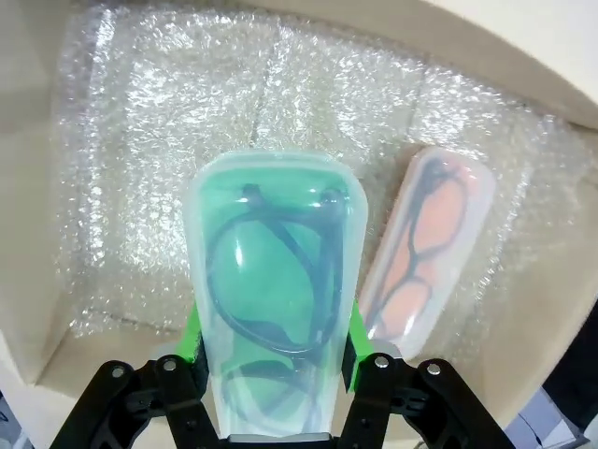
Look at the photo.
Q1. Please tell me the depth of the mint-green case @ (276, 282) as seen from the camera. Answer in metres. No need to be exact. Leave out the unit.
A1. 0.11

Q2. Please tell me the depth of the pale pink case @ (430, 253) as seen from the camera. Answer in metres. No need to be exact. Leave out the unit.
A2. 0.22

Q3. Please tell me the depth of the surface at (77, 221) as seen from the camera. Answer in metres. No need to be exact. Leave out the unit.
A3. 0.20

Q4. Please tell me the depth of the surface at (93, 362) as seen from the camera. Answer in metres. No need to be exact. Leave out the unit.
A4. 0.20

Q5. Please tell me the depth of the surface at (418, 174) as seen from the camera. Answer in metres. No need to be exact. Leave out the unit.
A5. 0.20

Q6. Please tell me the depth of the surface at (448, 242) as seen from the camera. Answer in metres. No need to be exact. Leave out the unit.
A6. 0.22

